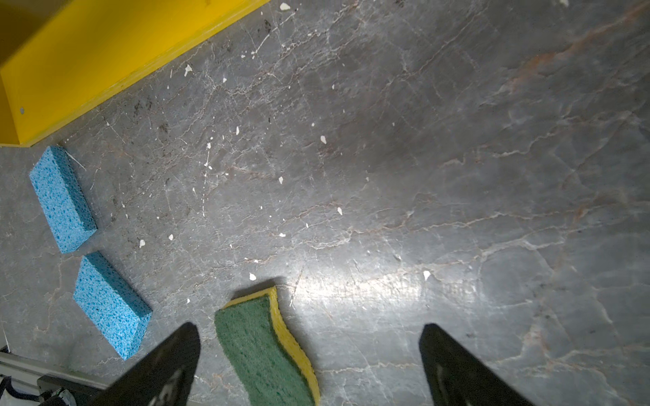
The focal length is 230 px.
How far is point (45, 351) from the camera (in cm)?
41.5
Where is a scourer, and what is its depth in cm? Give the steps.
Pixel: (265, 354)
Edge pixels: (235, 371), (297, 342)
Size in the image = sqrt((297 - 235)**2 + (371 - 342)**2) = 68 px
Physical size ~ 6.6 cm
Depth = focal length * physical size / size in the image = 230 * 6.6 / 68 = 22.3 cm
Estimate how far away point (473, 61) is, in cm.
14.7
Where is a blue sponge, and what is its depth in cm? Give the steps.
Pixel: (105, 296)
Edge pixels: (80, 265), (141, 340)
Size in the image = sqrt((141 - 80)**2 + (340 - 265)**2) = 97 px
Physical size ~ 12.6 cm
Depth = focal length * physical size / size in the image = 230 * 12.6 / 97 = 29.9 cm
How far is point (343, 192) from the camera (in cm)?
18.7
